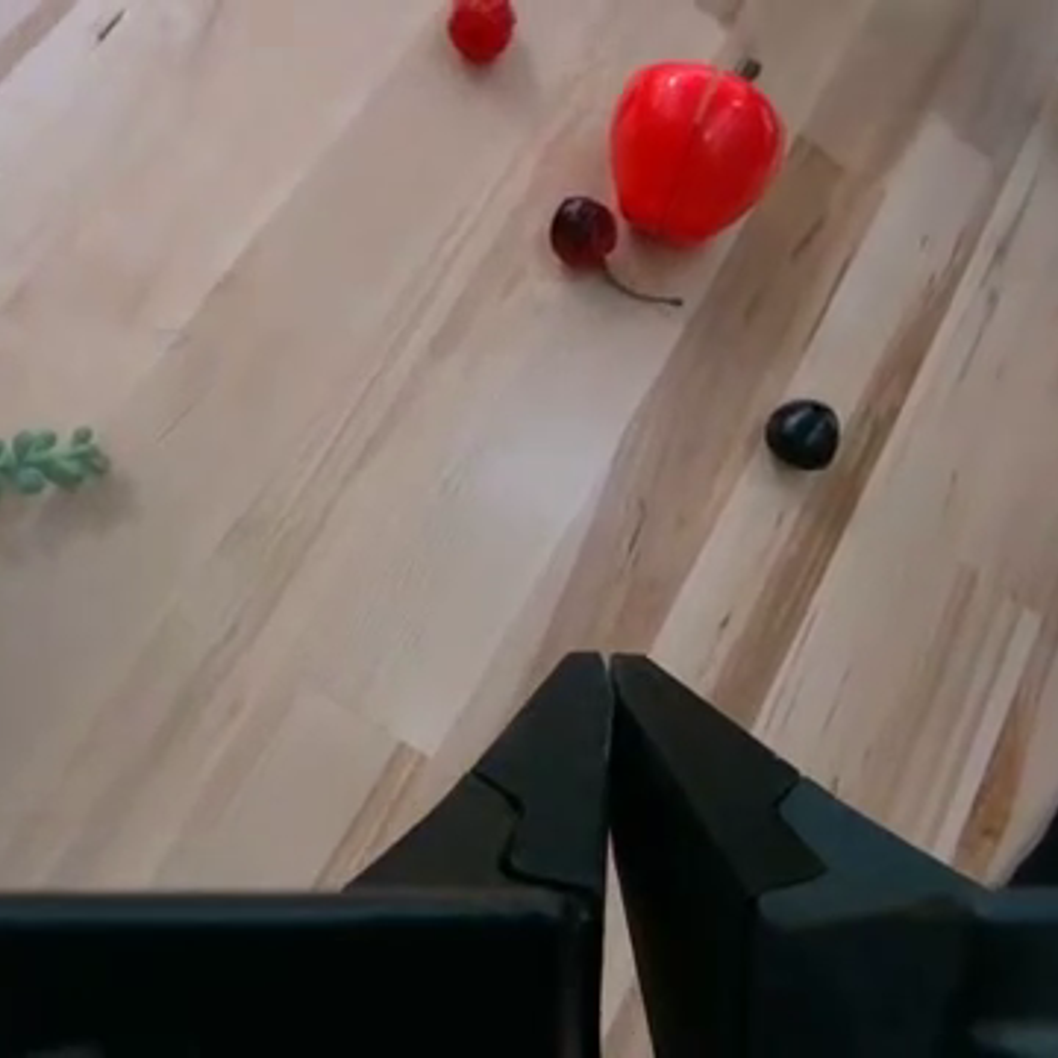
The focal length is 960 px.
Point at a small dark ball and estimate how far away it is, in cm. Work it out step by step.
Pixel: (806, 427)
Endpoints: (765, 434), (839, 434)
Span in pixels = 839 - 765 = 74 px
True span ~ 2.5 cm
Distance = focal length * true span / span in pixels = 960 * 2.5 / 74 = 32.4 cm
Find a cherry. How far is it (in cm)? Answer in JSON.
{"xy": [583, 230], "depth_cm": 31.7}
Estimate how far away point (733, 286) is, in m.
0.350
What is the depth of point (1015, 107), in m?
0.408
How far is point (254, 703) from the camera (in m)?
0.276
